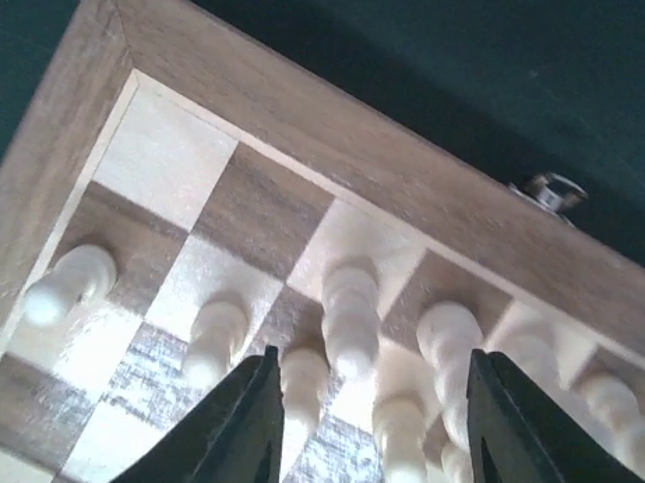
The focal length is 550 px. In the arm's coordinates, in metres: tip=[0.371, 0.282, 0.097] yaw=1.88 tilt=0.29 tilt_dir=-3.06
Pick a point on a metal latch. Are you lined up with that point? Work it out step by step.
Metal latch: pixel (553, 190)
Spot straight below the gripper: (362, 289)
Error right in the picture ≈ 0.059 m
Error up in the picture ≈ 0.021 m
Picture right, in the arm's axes = (cos(yaw), sin(yaw)) = (cos(1.88), sin(1.88)) = (-0.304, 0.953)
Picture up, in the arm's axes = (-sin(yaw), cos(yaw)) = (-0.953, -0.304)
Move = error right * picture right + error up * picture up = 0.059 * (-0.304, 0.953) + 0.021 * (-0.953, -0.304) = (-0.038, 0.050) m
Target = tip + move = (0.371, 0.282) + (-0.038, 0.050) = (0.333, 0.332) m
Distance to move = sqrt((-0.038)^2 + 0.050^2) = 0.063 m
Lined up (within 0.02 m)? 0.063 >= 0.02, so no
